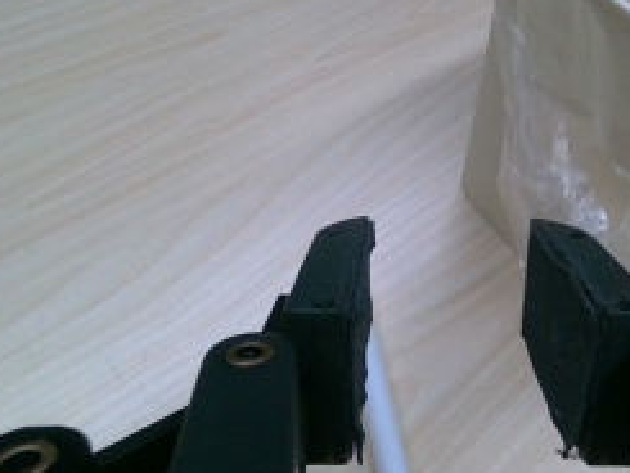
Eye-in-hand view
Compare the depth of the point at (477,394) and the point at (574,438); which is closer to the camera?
the point at (574,438)

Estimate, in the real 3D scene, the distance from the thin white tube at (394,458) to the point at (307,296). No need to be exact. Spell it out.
sixteen centimetres

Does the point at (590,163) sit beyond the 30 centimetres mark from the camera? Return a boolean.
false

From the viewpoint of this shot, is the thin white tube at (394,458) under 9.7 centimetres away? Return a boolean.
false

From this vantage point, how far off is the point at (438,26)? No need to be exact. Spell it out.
thirty-six centimetres

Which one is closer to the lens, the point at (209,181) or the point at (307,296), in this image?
the point at (307,296)

